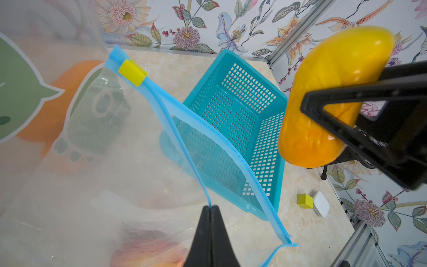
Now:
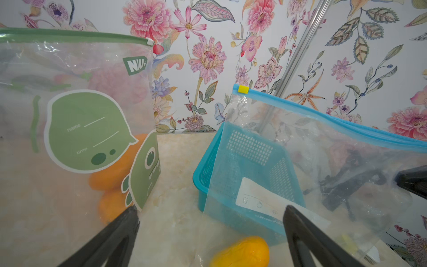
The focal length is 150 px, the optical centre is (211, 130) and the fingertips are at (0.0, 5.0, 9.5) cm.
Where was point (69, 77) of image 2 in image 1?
out of view
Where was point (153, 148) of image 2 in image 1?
[106, 89]
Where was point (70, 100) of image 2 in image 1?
out of view
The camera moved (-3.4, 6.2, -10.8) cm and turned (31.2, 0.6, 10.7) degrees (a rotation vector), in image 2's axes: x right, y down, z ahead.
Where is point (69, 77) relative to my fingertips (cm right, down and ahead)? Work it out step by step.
Match in image 1: out of view, so can't triangulate
Depth ≈ 16.7 cm
Right of the camera ≈ -15.9 cm
Down from the camera ≈ -5.5 cm
From the fingertips = (right, down, depth) − fingertips = (-15.9, -5.5, 16.7) − (0.0, 5.0, 9.5) = (-15.9, -10.5, 7.2) cm
Between the fingers? no
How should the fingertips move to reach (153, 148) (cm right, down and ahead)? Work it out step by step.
Match in image 1: (106, 89)
Lens distortion: small
With the camera's turn undone = (106, 89) rotated by (-31.2, -0.6, -10.7) degrees = (101, 194)
Parallax in x = 101 − 153 = -52 px
Pixels from centre = 101 − 211 = -110 px
Depth = (focal length × move right − pixels from centre × move ahead) ÷ parallax = (150 × (-3.4) − (-110) × (-10.8)) ÷ (-52) = (-510 − 1188) ÷ (-52) = -1698 ÷ (-52) = 32.7 cm
Right of the camera ≈ -12.7 cm
Down from the camera ≈ 3.7 cm
From the fingertips = (right, down, depth) − fingertips = (-12.7, 3.7, 32.7) − (0.0, 5.0, 9.5) = (-12.7, -1.3, 23.2) cm
Between the fingers? no
